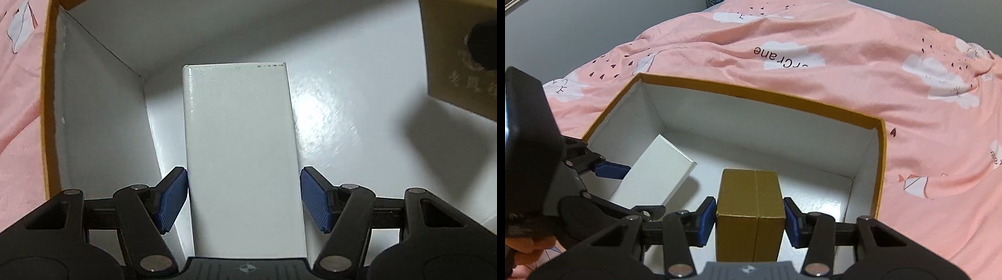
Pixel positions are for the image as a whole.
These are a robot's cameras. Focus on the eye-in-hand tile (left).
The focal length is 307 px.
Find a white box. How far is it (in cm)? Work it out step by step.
Location: (241, 155)
Opposite edges: (186, 166), (297, 157)
Apparent size = √((297 − 186)² + (166 − 157)²) = 111 px
Real size ≈ 5.5 cm
Distance from the camera = focal length × real size ÷ apparent size = 307 × 5.5 ÷ 111 = 15.2 cm
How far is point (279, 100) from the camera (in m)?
0.158
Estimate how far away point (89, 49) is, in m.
0.174
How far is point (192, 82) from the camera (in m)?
0.156
